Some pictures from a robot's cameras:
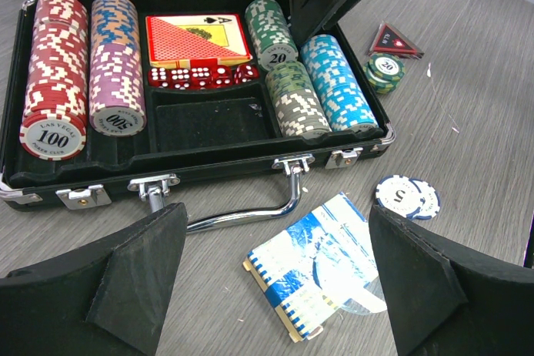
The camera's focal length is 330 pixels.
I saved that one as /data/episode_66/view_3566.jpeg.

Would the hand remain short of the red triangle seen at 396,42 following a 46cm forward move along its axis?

no

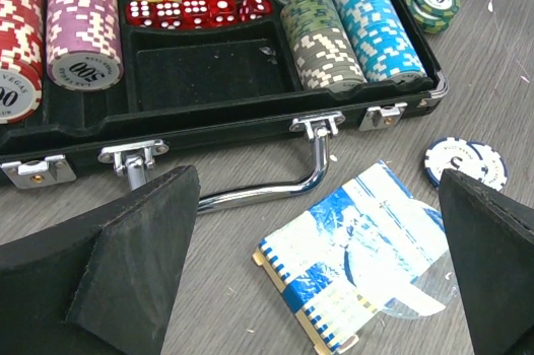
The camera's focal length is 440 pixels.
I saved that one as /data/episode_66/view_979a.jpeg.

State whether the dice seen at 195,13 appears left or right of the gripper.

left

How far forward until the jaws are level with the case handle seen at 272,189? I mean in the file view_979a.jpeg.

around 5.5cm

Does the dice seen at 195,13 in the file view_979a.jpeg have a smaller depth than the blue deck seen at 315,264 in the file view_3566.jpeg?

no

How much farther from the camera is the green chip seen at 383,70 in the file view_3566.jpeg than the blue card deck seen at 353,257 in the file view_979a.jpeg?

11.5cm

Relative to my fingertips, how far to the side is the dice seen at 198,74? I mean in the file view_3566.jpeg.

left by 7.1cm

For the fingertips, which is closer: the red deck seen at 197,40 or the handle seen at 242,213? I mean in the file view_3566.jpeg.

the handle

